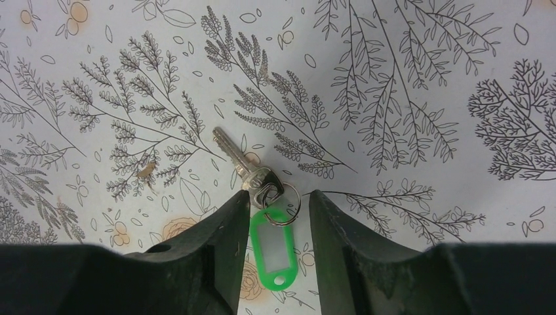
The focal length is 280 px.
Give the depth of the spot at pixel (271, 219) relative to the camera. About 155 millimetres.
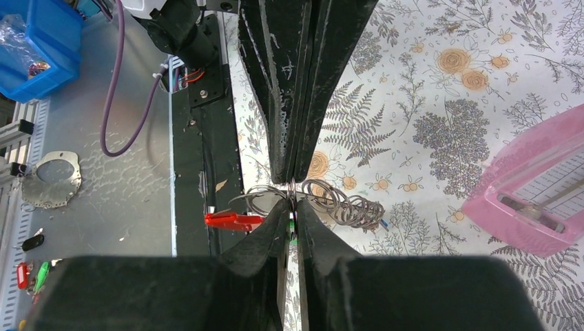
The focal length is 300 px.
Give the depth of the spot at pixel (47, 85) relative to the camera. About 657 millimetres.
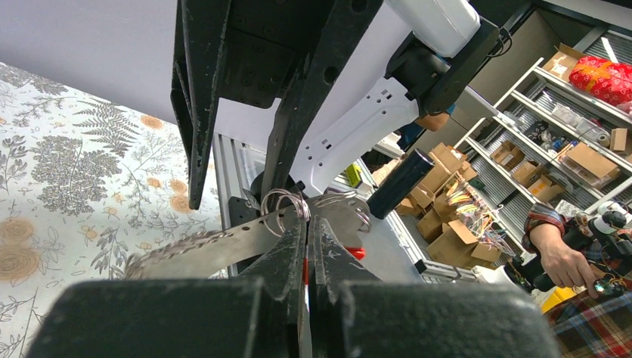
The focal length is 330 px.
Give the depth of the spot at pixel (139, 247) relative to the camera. About 411 millimetres.
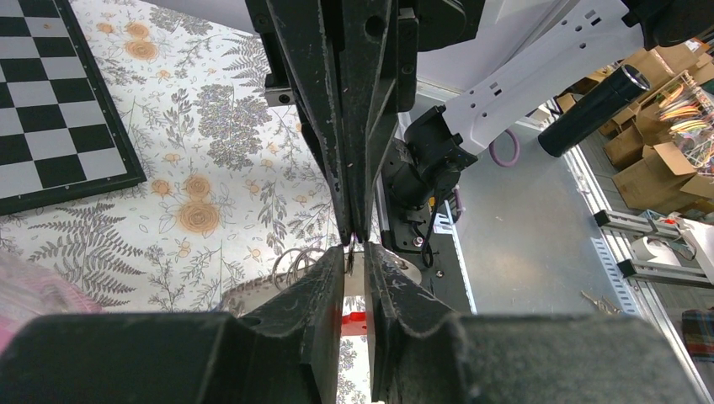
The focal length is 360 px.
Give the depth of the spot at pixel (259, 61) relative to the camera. About 592 millimetres.
